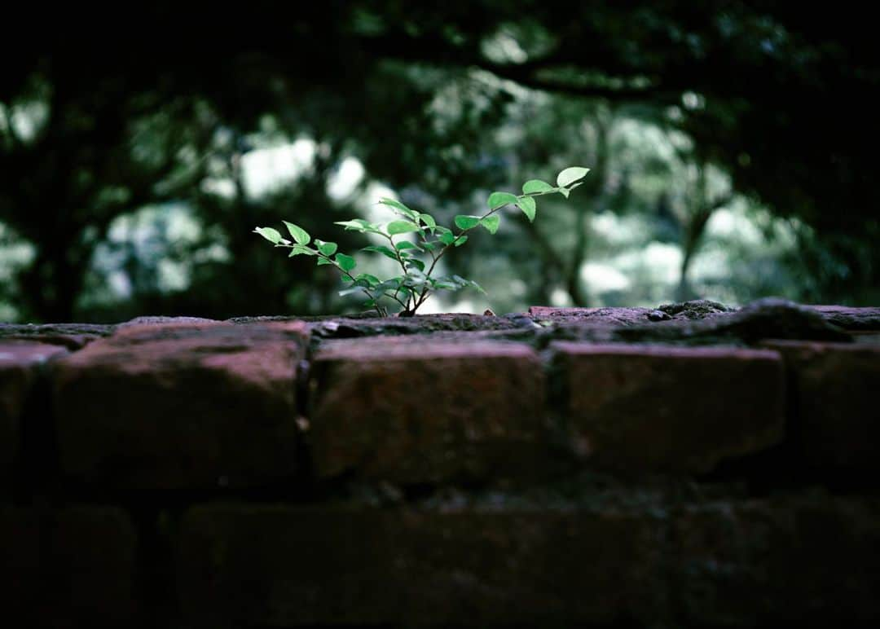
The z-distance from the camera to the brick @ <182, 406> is 376 mm.
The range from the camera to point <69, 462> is 379 mm.
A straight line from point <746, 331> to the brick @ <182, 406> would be 256 mm long.
